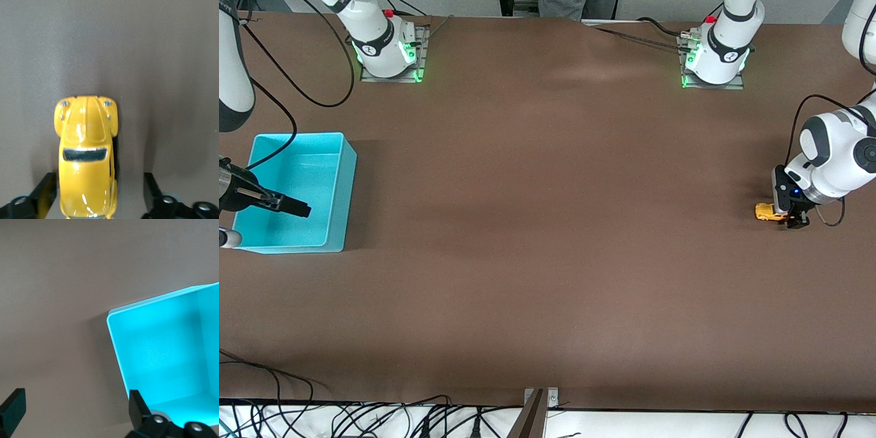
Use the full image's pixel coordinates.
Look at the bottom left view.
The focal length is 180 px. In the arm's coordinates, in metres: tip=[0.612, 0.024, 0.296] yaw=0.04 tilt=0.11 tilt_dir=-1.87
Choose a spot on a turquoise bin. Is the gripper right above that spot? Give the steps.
Turquoise bin: at (163, 355)
Going straight down, the gripper lands at: (89, 326)
Gap right in the image ~ 0.195 m
Gap up in the image ~ -0.080 m
Image right, in the arm's axes = (cos(yaw), sin(yaw)) = (cos(0.04), sin(0.04)) = (0.999, 0.040)
Image up, in the arm's axes = (-sin(yaw), cos(yaw)) = (-0.040, 0.999)
Move = gap right * image right + gap up * image up = 0.195 * (0.999, 0.040) + (-0.080) * (-0.040, 0.999) = (0.198, -0.072) m
New position = tip + move = (0.612, 0.024) + (0.198, -0.072) = (0.810, -0.048) m
Length of the move = sqrt(0.198**2 + (-0.072)**2) = 0.211 m
Lined up (within 0.02 m)? 0.211 >= 0.02, so no
